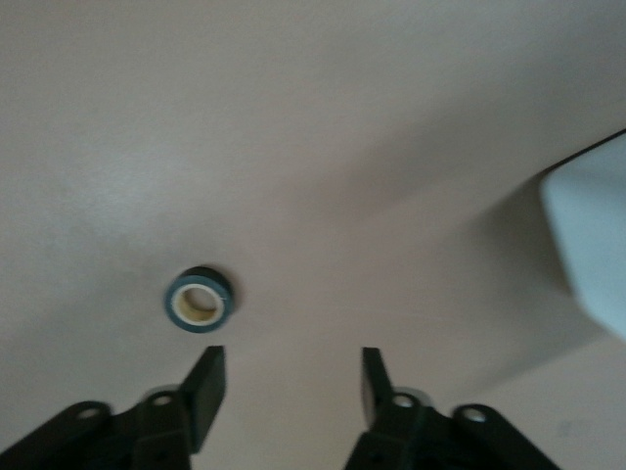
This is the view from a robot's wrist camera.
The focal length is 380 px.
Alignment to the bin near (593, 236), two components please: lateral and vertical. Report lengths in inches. Right 7.9 in and up 2.2 in
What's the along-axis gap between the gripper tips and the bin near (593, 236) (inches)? 3.9 in
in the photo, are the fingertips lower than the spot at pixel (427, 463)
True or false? False
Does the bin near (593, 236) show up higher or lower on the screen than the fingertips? Higher
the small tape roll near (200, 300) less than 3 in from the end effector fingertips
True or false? False
